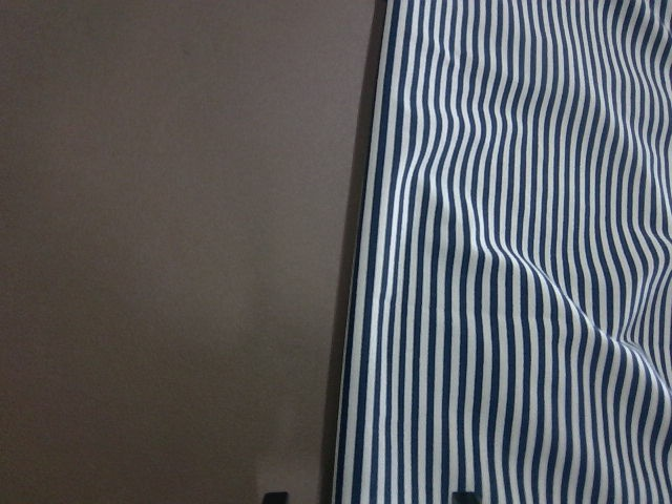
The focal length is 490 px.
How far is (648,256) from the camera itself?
0.748ft

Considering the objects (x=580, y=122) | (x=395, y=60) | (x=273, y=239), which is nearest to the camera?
(x=273, y=239)

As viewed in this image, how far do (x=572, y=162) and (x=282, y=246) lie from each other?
0.489 ft

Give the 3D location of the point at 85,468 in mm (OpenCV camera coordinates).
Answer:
(-76, 65, 148)

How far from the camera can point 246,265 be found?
0.17 m

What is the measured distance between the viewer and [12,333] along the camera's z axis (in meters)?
0.15

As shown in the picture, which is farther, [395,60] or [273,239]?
[395,60]

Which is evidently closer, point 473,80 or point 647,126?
point 473,80

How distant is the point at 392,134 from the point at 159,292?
10.8 centimetres

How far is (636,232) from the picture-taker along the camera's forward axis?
0.772ft

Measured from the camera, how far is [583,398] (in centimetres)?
20.2

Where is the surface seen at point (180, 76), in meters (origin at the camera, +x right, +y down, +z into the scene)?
(-0.057, -0.065, 0.178)

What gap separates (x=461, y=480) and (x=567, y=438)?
1.97 inches

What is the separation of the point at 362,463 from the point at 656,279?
164 millimetres

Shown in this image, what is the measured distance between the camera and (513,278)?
0.20m

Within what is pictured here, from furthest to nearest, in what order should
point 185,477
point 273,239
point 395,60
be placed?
point 395,60, point 273,239, point 185,477

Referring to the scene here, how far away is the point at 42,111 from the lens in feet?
0.53

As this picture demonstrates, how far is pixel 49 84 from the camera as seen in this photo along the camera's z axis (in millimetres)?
163

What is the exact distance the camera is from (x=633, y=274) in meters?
0.22

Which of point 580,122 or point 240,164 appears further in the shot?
point 580,122

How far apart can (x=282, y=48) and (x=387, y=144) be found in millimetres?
56

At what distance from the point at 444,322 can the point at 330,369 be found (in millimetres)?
48

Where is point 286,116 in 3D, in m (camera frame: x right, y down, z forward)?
(-0.020, -0.054, 0.189)
